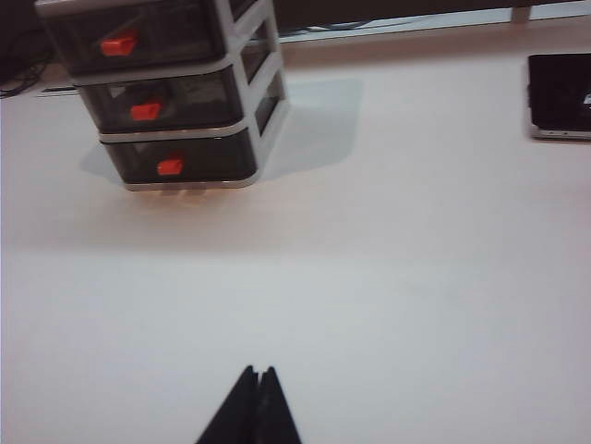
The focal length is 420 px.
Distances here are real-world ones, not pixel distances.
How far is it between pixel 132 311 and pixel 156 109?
154 millimetres

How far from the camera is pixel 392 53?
1.794ft

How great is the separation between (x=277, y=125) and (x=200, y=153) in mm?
107

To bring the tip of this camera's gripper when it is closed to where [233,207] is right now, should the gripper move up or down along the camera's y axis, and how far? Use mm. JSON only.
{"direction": "up", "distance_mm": 48}

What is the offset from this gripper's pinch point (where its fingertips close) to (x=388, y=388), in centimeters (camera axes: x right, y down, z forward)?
(5.1, 4.3, 10.6)

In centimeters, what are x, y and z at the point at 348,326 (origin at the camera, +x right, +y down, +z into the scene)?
(2.6, 5.9, 23.2)

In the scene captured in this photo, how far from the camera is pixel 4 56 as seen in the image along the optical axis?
0.77m

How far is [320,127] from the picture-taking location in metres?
0.42

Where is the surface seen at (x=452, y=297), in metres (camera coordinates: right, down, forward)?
(0.086, 0.043, 0.237)

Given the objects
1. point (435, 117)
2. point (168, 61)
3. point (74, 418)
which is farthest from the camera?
point (435, 117)

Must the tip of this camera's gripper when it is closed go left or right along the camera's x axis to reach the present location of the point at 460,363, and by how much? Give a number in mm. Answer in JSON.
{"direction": "right", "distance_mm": 87}

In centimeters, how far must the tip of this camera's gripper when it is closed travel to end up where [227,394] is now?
12.7

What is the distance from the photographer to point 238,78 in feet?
1.02

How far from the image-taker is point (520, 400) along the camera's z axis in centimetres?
18.9

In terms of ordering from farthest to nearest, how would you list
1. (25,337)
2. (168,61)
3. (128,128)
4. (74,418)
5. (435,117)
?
(435,117) > (128,128) > (168,61) > (25,337) > (74,418)

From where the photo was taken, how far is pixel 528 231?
0.27m

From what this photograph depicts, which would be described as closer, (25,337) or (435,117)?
(25,337)

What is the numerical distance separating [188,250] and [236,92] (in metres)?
0.12

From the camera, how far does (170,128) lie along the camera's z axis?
0.33 m

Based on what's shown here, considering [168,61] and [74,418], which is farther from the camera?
[168,61]

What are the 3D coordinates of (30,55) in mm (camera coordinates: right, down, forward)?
(-498, -305, 776)

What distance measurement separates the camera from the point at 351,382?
207mm

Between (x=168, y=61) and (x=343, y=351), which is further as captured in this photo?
(x=168, y=61)

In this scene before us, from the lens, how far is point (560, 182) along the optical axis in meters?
0.30

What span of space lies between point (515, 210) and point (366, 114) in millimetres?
191

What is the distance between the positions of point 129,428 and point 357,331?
12.4cm

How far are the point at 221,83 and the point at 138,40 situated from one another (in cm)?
6.1
